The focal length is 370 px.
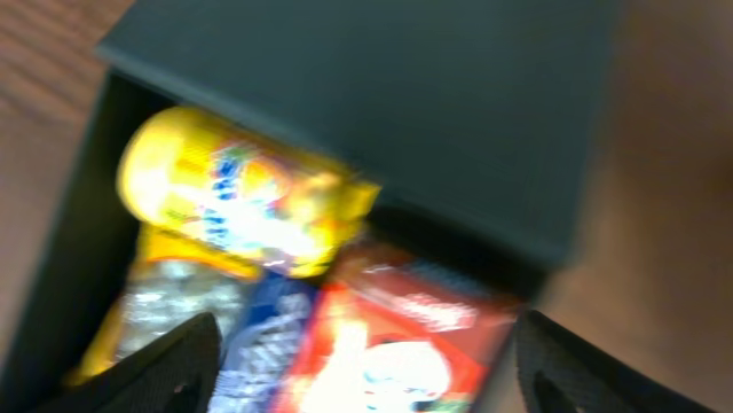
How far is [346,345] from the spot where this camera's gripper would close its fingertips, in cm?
6.0

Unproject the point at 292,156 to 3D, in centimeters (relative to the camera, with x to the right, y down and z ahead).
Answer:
(-3.1, -2.1, 16.2)

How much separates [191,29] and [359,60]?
70 millimetres

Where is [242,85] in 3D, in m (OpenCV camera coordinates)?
(-0.048, -0.047, 0.147)

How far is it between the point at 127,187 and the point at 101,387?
0.12 m

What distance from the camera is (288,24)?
163 mm

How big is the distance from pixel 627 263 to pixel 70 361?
1.049 ft

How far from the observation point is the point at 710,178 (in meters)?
0.22

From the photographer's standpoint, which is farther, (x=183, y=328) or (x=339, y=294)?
(x=339, y=294)

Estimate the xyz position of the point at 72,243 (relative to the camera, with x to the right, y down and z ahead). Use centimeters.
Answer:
(-12.5, 1.7, 15.8)

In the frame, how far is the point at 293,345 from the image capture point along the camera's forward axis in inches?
6.93

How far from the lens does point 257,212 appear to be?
0.514ft

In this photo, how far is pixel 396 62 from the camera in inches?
6.56

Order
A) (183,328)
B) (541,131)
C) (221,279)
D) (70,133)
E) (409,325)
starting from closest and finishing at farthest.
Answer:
(183,328)
(409,325)
(541,131)
(221,279)
(70,133)

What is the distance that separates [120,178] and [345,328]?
12.3 centimetres

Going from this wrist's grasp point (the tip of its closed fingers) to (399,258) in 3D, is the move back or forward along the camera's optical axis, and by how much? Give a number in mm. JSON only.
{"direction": "forward", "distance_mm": 58}

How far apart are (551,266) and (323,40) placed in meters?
0.14

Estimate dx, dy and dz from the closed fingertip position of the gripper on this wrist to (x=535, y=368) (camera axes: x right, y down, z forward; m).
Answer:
(0.039, 0.002, -0.012)

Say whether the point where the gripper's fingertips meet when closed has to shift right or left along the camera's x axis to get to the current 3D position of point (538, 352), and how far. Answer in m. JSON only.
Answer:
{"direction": "right", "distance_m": 0.039}

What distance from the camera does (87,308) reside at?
18.5 centimetres

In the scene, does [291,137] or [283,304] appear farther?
[283,304]

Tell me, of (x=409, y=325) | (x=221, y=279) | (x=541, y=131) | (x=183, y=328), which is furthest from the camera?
(x=221, y=279)

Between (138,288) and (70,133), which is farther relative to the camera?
(70,133)

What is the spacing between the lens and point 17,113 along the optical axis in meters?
0.22

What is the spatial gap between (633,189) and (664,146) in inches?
1.23

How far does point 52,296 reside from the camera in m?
0.16

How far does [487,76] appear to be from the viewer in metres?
0.17
